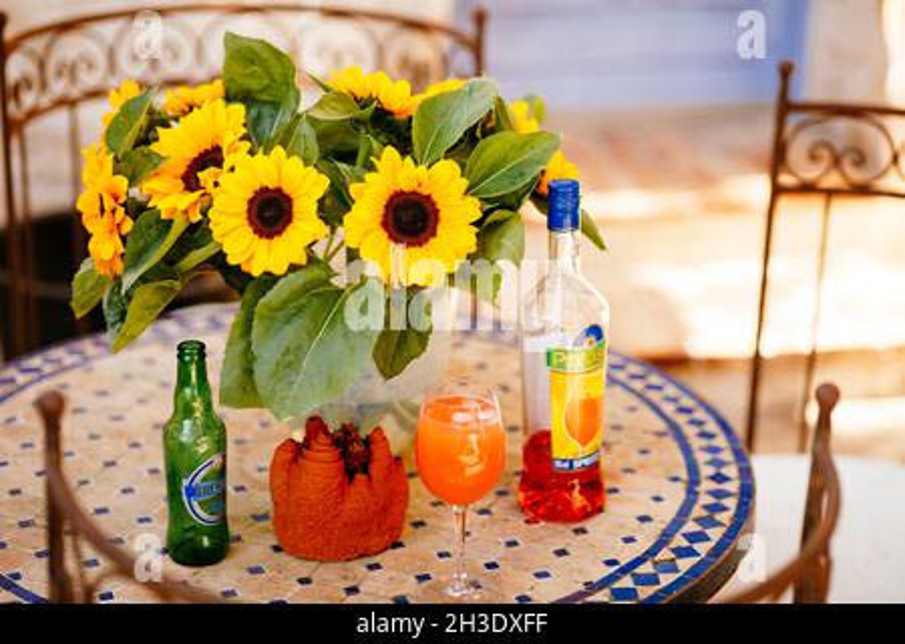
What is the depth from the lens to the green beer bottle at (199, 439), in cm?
120.8
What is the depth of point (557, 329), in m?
1.299
